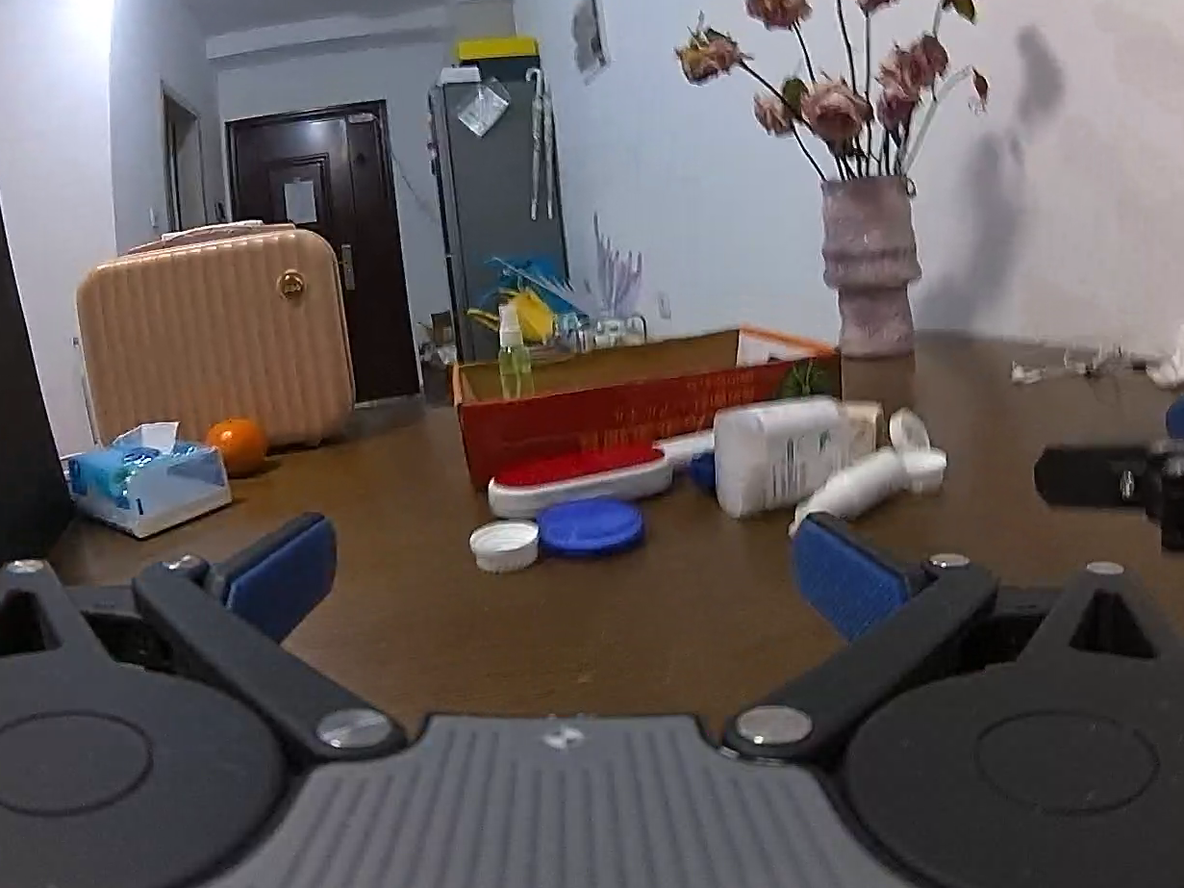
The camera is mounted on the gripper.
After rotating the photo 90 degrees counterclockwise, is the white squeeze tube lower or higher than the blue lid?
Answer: Higher.
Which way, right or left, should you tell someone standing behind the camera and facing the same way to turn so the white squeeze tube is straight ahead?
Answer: Right.
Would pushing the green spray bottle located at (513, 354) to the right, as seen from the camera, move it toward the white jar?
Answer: Yes.
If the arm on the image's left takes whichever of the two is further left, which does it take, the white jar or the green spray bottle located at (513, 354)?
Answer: The green spray bottle.
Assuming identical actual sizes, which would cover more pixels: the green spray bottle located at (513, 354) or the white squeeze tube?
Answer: The white squeeze tube.
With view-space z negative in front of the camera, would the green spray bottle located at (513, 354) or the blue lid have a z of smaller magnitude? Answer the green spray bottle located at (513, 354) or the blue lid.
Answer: The blue lid.
